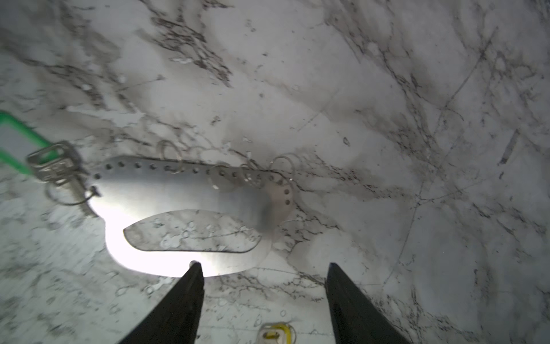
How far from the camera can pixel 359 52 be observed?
0.175m

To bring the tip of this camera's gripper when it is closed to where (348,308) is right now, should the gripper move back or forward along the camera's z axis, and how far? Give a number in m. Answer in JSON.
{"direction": "back", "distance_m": 0.023}

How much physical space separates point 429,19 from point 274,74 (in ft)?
0.551

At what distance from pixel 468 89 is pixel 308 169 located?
0.195 m

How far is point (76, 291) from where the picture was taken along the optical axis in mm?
139

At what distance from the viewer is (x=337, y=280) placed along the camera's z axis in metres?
0.081

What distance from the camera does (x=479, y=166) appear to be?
20.9 cm

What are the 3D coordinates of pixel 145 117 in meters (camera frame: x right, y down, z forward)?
(-0.089, -0.032, 0.143)

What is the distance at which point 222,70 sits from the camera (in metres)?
0.152

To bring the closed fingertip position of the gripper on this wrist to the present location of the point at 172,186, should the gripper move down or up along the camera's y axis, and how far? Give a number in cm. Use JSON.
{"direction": "up", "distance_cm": 3.5}

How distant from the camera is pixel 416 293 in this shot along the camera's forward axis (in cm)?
19.9

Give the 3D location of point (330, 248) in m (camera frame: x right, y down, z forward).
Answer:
(0.059, 0.073, 0.178)

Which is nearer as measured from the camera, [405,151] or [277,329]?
[277,329]

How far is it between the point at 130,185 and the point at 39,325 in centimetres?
10.9

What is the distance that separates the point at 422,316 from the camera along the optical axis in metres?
0.202

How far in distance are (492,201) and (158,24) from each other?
1.203 ft

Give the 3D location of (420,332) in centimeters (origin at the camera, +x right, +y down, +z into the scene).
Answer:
(16.3, 16.5, 20.3)

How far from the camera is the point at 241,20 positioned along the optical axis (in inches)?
6.04

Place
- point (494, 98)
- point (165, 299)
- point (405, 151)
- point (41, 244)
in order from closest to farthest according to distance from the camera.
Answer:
point (165, 299) < point (41, 244) < point (405, 151) < point (494, 98)

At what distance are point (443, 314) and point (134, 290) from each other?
0.996ft

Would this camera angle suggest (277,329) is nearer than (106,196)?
No

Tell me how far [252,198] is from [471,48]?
0.268m

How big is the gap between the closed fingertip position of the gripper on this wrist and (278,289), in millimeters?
92

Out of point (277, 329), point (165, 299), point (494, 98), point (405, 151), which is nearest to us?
point (165, 299)

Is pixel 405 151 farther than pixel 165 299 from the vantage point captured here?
Yes

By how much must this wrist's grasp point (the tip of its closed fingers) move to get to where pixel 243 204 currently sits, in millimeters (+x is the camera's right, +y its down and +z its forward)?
(-18, -20, 65)

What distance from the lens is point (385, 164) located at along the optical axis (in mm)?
185
